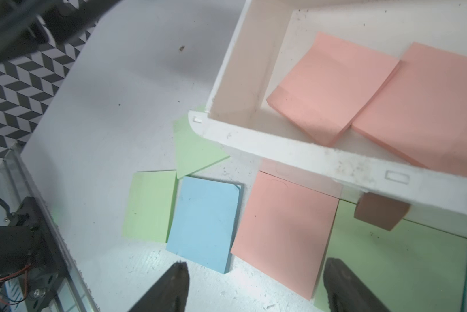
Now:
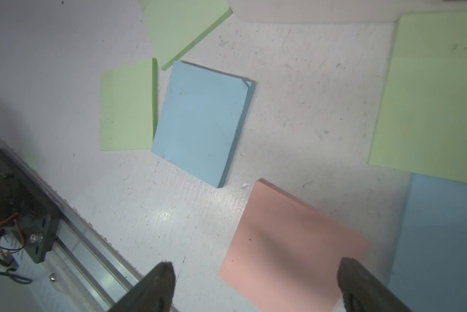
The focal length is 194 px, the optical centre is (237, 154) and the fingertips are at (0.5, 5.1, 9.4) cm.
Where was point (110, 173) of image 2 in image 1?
[119, 248]
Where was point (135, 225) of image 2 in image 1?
[128, 303]
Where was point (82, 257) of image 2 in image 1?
out of view
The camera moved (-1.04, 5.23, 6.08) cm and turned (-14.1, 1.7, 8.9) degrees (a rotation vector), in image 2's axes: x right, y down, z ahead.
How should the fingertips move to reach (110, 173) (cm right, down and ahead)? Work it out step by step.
In image 1: (119, 248)
Lens distortion: small, but non-square pixels can throw off triangulation
Depth by eye ≈ 20.3 cm
Right of the camera ≈ -13.5 cm
Down from the camera ≈ 1.9 cm
Offset = (right, down, depth) − fingertips = (-13.5, 1.9, 20.3) − (0.5, 5.1, 9.4) = (-14.0, -3.2, 10.9) cm
If I closed now, would that point be between the fingertips? no
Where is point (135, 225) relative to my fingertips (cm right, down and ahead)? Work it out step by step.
In image 1: (128, 303)
Lens distortion: small, but non-square pixels can throw off triangulation
Depth by eye ≈ 18.7 cm
Right of the camera ≈ -10.0 cm
Down from the camera ≈ 6.4 cm
Offset = (right, down, depth) − fingertips = (-10.0, 6.4, 18.7) − (0.5, 5.1, 9.4) = (-10.5, 1.3, 9.3) cm
If I closed now, would that point be between the fingertips? no
